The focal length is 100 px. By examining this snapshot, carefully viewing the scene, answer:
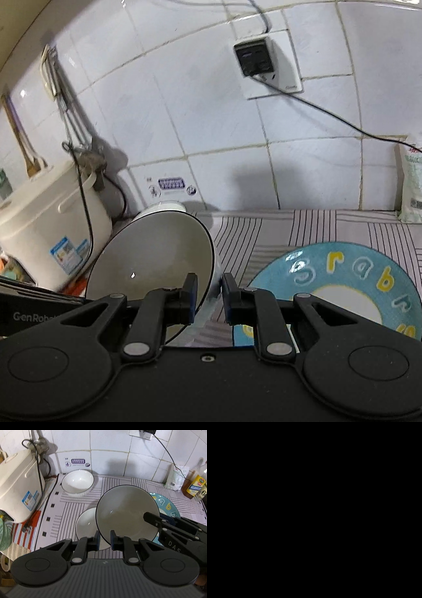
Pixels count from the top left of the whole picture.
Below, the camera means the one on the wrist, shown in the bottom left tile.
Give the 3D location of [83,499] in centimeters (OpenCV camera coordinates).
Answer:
(-7.9, -4.7, 35.6)

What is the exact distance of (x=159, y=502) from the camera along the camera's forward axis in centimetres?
33.1

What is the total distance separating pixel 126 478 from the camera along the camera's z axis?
0.416 m

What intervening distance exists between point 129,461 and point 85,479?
0.198 m

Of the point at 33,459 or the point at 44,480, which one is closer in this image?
the point at 33,459

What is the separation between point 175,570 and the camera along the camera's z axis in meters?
0.043

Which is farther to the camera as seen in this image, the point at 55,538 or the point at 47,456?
the point at 47,456

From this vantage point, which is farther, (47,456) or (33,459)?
(47,456)

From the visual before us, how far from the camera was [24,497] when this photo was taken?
238 mm

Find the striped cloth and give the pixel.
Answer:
(64, 512)

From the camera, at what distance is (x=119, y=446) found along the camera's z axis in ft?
1.008

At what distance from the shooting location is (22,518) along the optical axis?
0.259 meters

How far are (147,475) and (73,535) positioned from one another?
409 mm

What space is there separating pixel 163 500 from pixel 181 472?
0.188m

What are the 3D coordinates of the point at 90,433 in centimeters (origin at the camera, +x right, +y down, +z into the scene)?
(-4.9, -27.3, 25.9)

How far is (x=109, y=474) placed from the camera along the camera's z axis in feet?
1.409

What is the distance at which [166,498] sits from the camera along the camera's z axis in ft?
1.049

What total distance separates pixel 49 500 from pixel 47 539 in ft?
0.508
